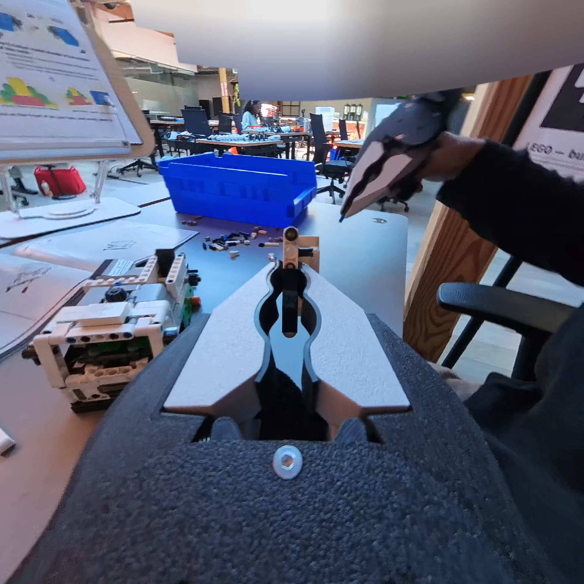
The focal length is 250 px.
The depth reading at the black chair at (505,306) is 378 mm.
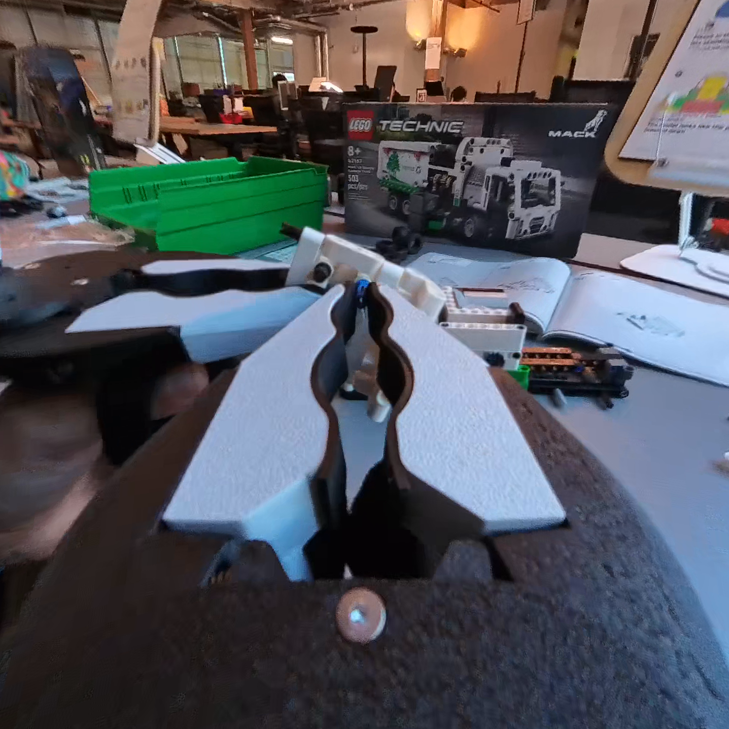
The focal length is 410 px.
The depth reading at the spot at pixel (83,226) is 525 mm.
